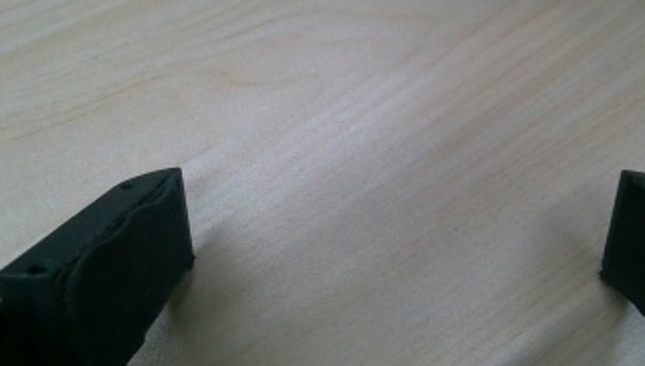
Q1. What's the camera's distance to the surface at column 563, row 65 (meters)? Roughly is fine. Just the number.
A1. 0.11

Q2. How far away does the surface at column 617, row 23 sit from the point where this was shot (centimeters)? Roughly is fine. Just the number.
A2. 12

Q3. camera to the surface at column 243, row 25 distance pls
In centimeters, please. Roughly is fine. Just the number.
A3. 13

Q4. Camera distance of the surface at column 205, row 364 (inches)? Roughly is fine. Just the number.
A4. 4

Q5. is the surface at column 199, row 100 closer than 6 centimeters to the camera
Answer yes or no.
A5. no

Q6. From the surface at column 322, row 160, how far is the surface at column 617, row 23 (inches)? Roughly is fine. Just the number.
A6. 4

